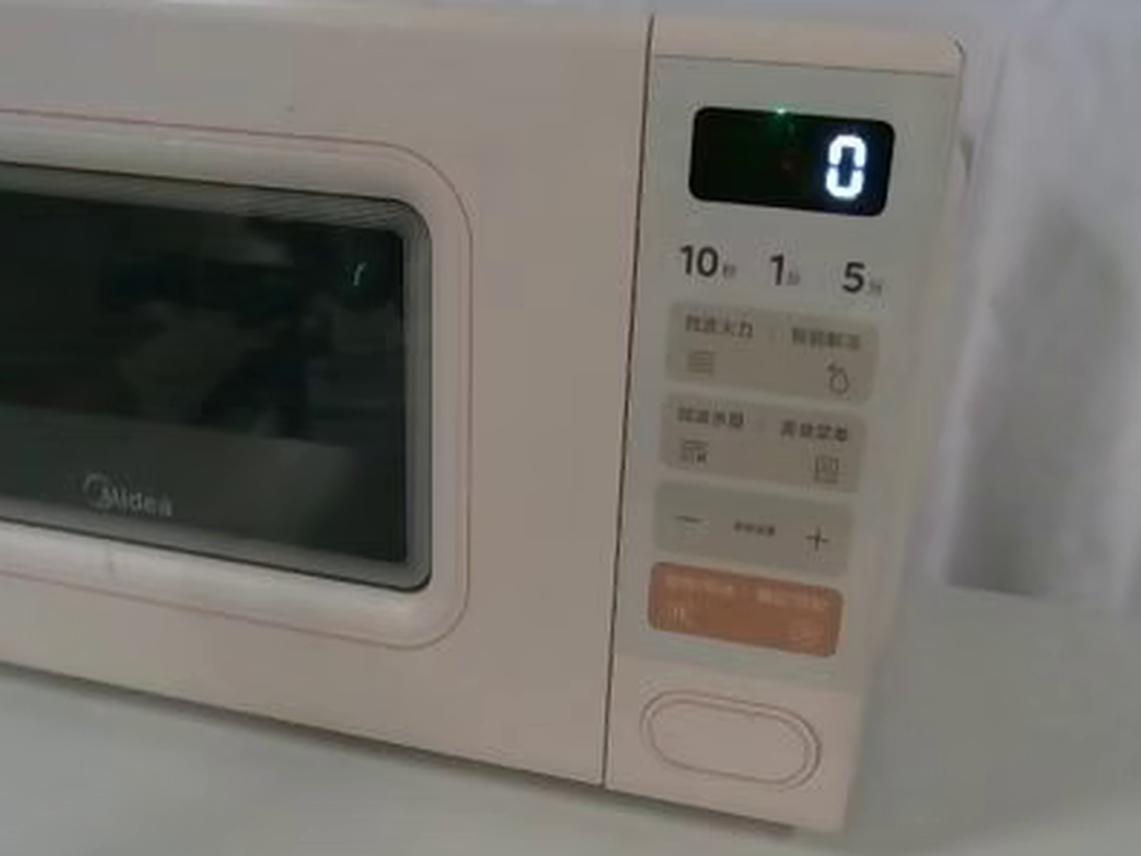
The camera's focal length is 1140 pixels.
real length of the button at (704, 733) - 5.7 centimetres.
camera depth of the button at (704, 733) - 36.7 centimetres.
